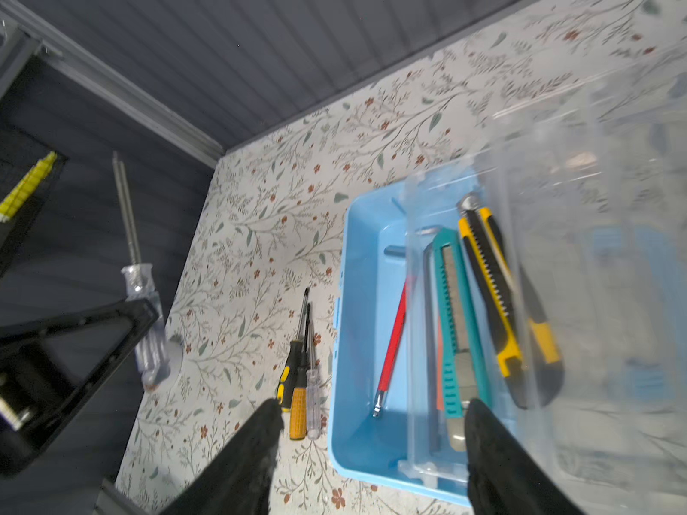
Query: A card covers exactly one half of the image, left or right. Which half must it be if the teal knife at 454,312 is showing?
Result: left
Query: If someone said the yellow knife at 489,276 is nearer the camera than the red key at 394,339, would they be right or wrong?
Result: right
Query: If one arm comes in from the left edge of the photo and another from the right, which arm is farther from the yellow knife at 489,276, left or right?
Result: left
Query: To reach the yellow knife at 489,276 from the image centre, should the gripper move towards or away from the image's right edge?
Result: towards
